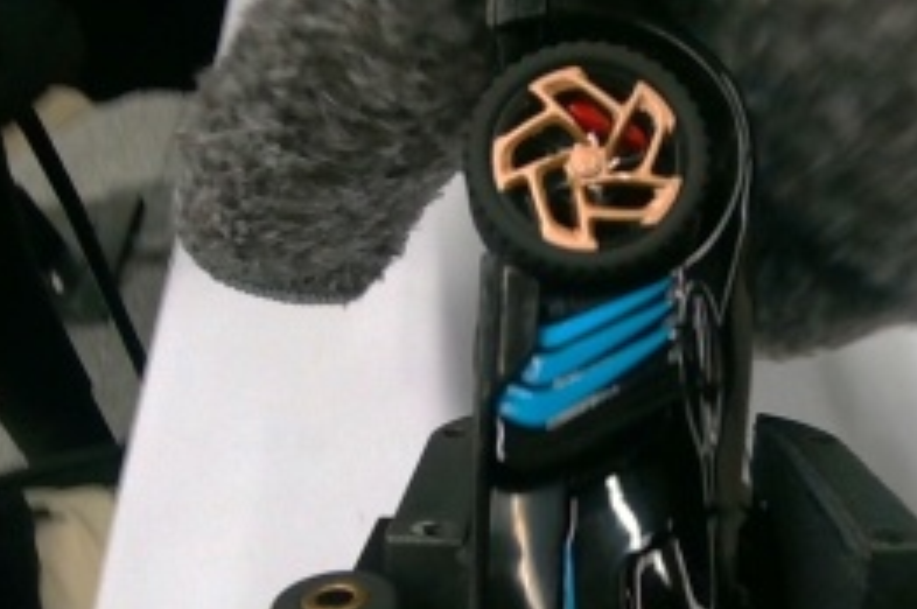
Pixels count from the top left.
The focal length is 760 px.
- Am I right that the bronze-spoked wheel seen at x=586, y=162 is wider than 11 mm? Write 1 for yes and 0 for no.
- 1
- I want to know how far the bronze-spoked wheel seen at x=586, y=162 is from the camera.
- about 7.4 cm
